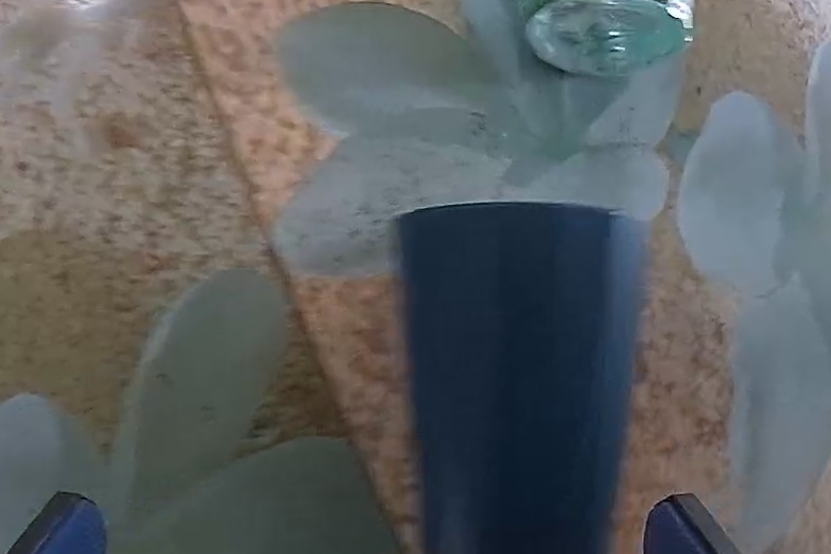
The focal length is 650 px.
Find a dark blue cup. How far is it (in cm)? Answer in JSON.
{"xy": [523, 301], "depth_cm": 16.0}
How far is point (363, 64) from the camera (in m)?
0.235
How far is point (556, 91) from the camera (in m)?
0.240
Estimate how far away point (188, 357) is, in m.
0.220
